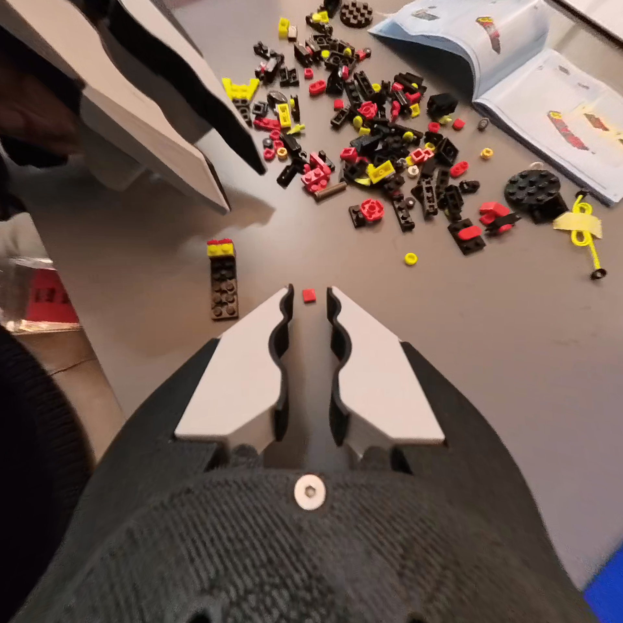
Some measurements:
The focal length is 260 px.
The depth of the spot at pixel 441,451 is 6.1cm.
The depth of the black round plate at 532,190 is 18.7cm.
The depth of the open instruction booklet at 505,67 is 22.2cm.
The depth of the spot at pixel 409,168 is 19.7cm.
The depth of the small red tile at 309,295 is 16.7cm.
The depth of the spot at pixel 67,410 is 18.0cm.
